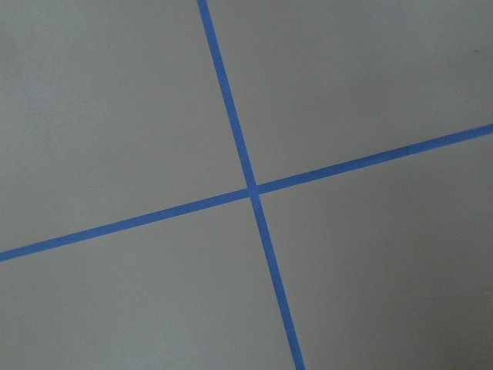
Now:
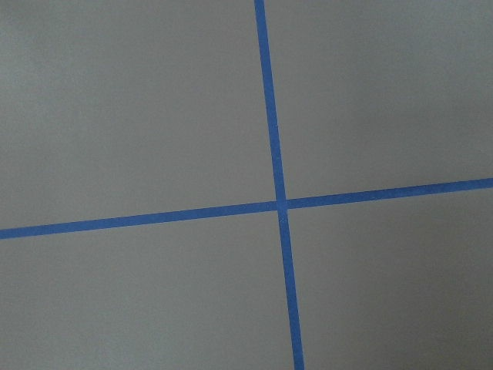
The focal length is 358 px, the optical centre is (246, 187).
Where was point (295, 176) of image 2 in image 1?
[261, 162]
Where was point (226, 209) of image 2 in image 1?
[201, 203]
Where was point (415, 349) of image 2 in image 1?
[402, 310]
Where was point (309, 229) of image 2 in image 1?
[282, 210]
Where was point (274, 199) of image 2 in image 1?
[245, 186]
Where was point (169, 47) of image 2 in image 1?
[123, 58]
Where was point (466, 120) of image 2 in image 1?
[420, 81]
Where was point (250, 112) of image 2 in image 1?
[210, 108]
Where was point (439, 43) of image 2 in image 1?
[383, 9]
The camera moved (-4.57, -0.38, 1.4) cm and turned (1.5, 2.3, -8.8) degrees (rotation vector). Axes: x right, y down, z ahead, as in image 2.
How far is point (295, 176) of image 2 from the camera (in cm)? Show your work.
Match in image 1: (261, 162)
Lens distortion: small
With the camera's turn undone = (261, 162) rotated by (-1.5, -2.3, 8.8) degrees = (250, 173)
Disparity in x = 250 - 295 = -45 px
Pixels from centre = 250 - 246 = 4 px
Depth = (focal length * move right - pixels from centre * move ahead) / disparity = (358 * (-4.57) - 4 * 1.4) / (-45) = (-1636.06 - 5.6) / (-45) = -1641.66 / (-45) = 36.5 cm
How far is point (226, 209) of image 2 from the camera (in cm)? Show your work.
Match in image 1: (201, 203)
Lens distortion: small
With the camera's turn undone = (201, 203) rotated by (-1.5, -2.3, 8.8) degrees = (184, 204)
Disparity in x = 184 - 226 = -42 px
Pixels from centre = 184 - 246 = -62 px
Depth = (focal length * move right - pixels from centre * move ahead) / disparity = (358 * (-4.57) - (-62) * 1.4) / (-42) = (-1636.06 - (-86.8)) / (-42) = -1549.26 / (-42) = 36.9 cm
